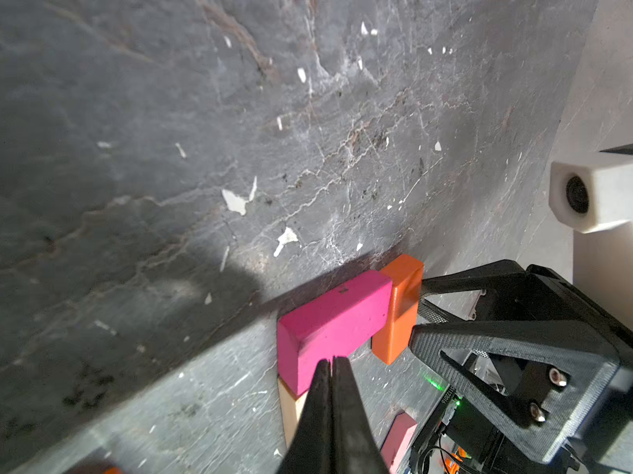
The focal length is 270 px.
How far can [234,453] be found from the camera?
0.114m

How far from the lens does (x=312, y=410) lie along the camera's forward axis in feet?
0.230

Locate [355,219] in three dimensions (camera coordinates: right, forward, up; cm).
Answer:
(1.7, 11.5, 0.7)

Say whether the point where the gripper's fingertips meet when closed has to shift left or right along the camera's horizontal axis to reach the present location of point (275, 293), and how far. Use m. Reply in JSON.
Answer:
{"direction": "left", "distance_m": 0.021}

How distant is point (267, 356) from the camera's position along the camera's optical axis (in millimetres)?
108

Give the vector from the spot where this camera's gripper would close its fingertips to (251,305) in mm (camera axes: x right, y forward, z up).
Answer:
(-28, -4, 25)

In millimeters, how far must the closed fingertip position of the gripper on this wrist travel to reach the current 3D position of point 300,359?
14

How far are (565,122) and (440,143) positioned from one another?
45.2 centimetres

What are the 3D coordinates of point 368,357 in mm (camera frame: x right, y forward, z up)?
(35, 175, -73)

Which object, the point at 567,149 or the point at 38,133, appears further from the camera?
the point at 567,149

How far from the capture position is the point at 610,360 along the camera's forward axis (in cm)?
9.8

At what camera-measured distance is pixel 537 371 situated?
0.398 ft

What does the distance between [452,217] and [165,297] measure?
0.623ft

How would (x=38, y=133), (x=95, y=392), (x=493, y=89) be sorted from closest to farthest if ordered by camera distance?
(x=38, y=133)
(x=95, y=392)
(x=493, y=89)

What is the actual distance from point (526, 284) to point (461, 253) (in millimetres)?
86

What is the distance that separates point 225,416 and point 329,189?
88 mm

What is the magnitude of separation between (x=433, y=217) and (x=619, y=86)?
0.453m

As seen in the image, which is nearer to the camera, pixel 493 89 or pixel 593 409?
pixel 593 409

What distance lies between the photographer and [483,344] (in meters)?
0.119

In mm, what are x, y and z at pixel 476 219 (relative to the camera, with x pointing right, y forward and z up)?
(151, 240, 16)

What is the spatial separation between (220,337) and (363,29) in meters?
0.105

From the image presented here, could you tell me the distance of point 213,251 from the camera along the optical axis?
0.252 ft

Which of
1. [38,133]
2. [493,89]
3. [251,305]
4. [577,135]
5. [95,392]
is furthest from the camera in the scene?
[577,135]

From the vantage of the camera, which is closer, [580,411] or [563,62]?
[580,411]

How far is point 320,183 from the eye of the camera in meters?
0.094

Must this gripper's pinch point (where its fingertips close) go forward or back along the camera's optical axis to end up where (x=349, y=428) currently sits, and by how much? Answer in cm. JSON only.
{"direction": "back", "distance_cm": 3.3}

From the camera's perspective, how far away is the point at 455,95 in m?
0.139
